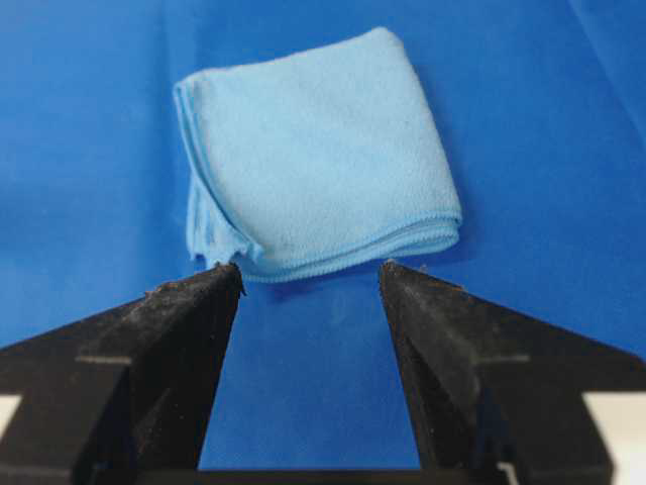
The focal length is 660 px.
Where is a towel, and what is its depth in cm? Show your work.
Position in the image: (318, 152)
Edges: (188, 192), (437, 132)
Span in pixels = √((437 - 188)² + (192 - 132)²) = 256 px
Actual span ≈ 14.7 cm
Depth = focal length × actual span / span in pixels = 660 × 14.7 / 256 = 37.9 cm
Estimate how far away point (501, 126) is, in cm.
39.7
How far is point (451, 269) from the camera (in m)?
0.35
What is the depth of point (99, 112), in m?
0.43
